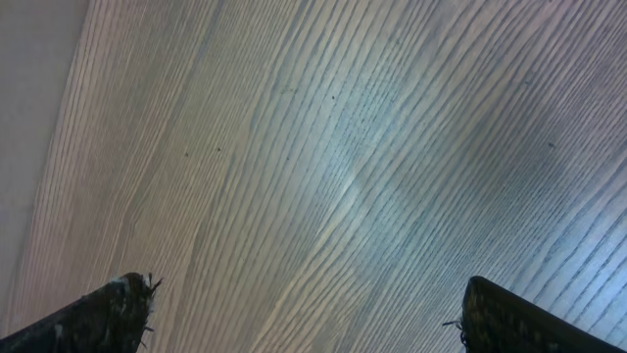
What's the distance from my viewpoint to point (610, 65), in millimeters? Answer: 229 millimeters.
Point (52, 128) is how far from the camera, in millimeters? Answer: 417 millimeters.
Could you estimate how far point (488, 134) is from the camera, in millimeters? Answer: 259 millimeters.
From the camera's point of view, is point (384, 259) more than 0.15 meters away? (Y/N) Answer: Y.
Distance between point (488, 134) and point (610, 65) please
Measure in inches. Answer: 3.6 inches.
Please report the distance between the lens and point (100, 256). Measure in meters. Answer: 0.418 meters.
